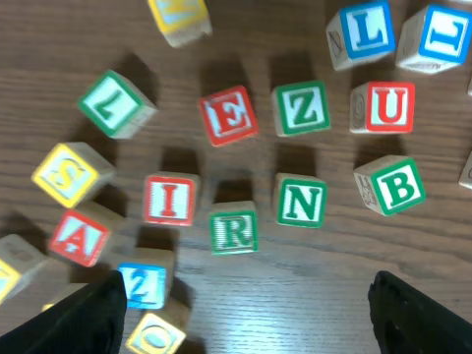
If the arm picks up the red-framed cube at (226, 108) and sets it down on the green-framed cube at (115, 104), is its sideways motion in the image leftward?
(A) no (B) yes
B
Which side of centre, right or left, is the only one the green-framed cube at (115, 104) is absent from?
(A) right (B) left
A
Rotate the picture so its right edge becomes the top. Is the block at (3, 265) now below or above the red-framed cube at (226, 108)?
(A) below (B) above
A
